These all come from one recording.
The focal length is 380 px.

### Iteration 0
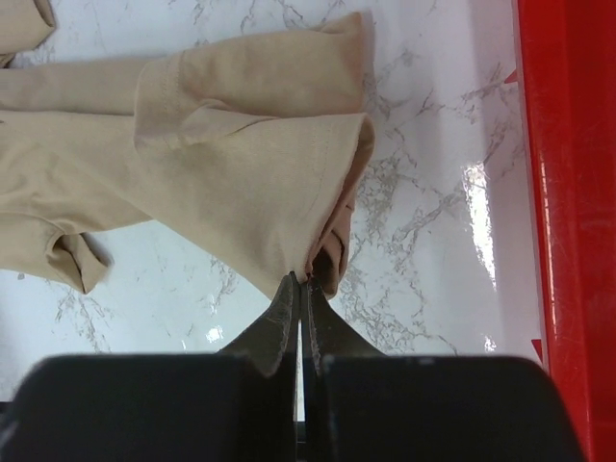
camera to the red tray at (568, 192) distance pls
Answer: roughly 135 mm
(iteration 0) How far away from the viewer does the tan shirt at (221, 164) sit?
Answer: roughly 208 mm

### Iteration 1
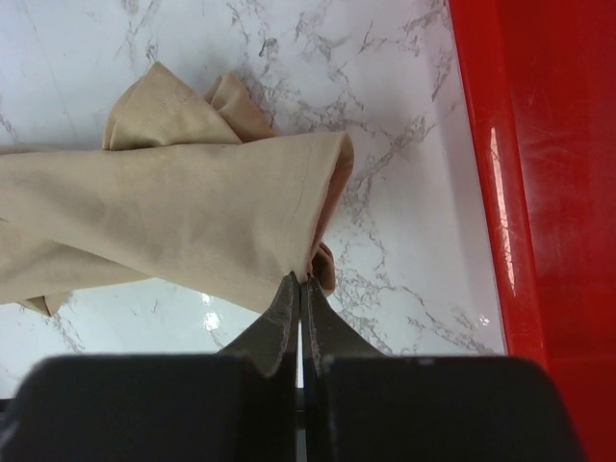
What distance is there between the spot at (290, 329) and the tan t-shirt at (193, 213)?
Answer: roughly 138 mm
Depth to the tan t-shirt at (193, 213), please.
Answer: roughly 212 mm
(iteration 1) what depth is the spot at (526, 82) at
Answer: roughly 183 mm
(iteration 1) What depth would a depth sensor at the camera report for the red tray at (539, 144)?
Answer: roughly 188 mm

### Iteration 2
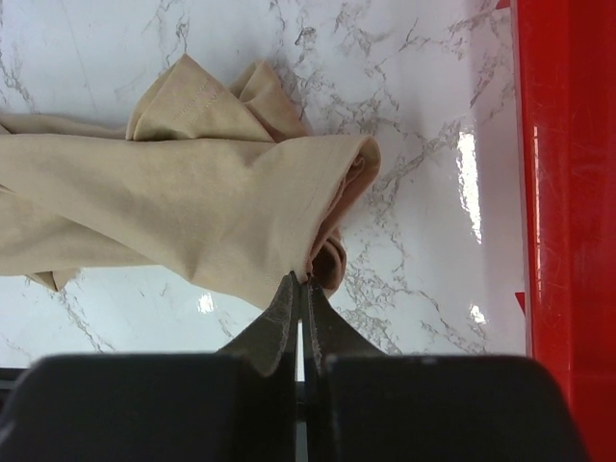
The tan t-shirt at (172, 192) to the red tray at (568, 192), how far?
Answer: roughly 193 mm
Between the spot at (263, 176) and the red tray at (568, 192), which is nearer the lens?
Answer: the red tray at (568, 192)
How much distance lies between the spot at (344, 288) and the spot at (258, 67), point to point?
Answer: roughly 143 mm
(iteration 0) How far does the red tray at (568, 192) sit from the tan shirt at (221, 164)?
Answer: roughly 161 mm
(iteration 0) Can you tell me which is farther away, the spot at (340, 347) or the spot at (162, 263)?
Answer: the spot at (162, 263)
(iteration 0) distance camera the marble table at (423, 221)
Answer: roughly 230 mm
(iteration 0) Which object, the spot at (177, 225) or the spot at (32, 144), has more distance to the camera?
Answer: the spot at (32, 144)
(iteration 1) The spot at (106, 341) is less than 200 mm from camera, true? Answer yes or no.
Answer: no
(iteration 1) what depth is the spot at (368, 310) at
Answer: roughly 245 mm
